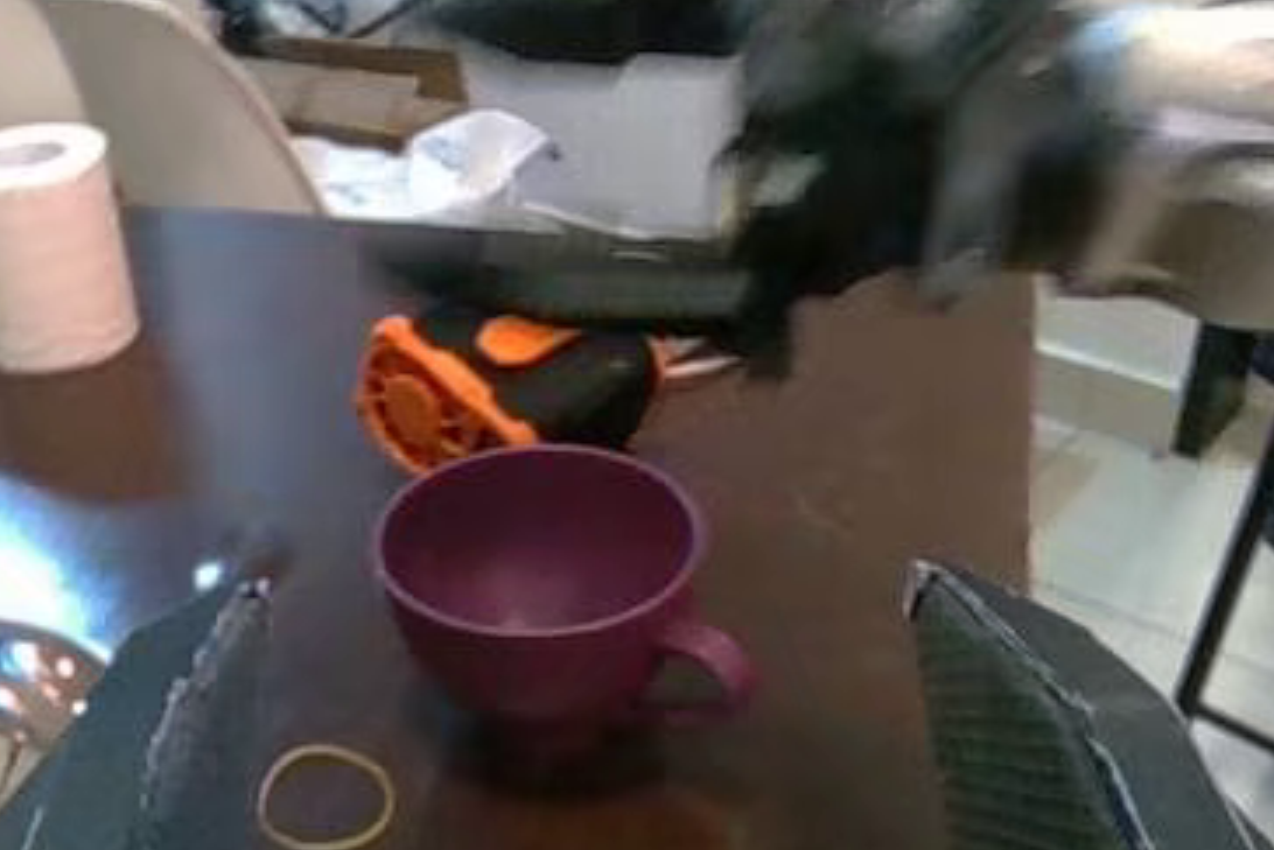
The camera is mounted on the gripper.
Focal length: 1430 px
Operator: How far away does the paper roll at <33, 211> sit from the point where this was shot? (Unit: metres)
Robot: Around 0.633 metres
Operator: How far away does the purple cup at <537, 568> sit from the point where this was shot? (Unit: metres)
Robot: Around 0.465 metres
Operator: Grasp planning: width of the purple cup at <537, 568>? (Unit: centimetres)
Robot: Around 8.7 centimetres
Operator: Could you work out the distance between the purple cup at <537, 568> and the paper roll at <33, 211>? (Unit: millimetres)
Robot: Around 308 millimetres
